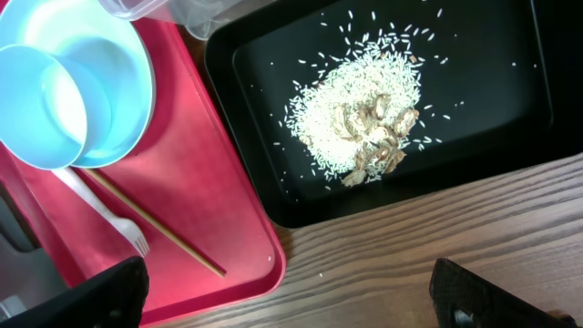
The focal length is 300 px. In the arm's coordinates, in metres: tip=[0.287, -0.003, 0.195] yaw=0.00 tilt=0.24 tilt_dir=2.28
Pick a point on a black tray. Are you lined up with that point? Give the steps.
Black tray: at (508, 132)
Going straight down, the gripper lands at: (323, 149)
Error right in the picture ~ 0.161 m
Error up in the picture ~ 0.021 m
Picture right, in the arm's axes = (cos(yaw), sin(yaw)) = (cos(0.00), sin(0.00)) = (1.000, 0.000)
Picture up, in the arm's axes = (-sin(yaw), cos(yaw)) = (0.000, 1.000)
Move = error right * picture right + error up * picture up = 0.161 * (1.000, 0.000) + 0.021 * (0.000, 1.000) = (0.161, 0.021) m
New position = tip + move = (0.287, -0.003) + (0.161, 0.021) = (0.448, 0.018) m
Distance to move = sqrt(0.161**2 + 0.021**2) = 0.162 m
Lined up (within 0.02 m)? 0.162 >= 0.02, so no
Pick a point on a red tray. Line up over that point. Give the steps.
Red tray: at (180, 176)
Going straight down, the gripper lands at: (323, 149)
Error right in the picture ~ -0.156 m
Error up in the picture ~ -0.036 m
Picture right, in the arm's axes = (cos(yaw), sin(yaw)) = (cos(0.00), sin(0.00)) = (1.000, 0.000)
Picture up, in the arm's axes = (-sin(yaw), cos(yaw)) = (0.000, 1.000)
Move = error right * picture right + error up * picture up = -0.156 * (1.000, 0.000) + (-0.036) * (0.000, 1.000) = (-0.156, -0.036) m
New position = tip + move = (0.287, -0.003) + (-0.156, -0.036) = (0.131, -0.039) m
Distance to move = sqrt((-0.156)**2 + (-0.036)**2) = 0.160 m
Lined up already (within 0.02 m)? 0.160 >= 0.02, so no
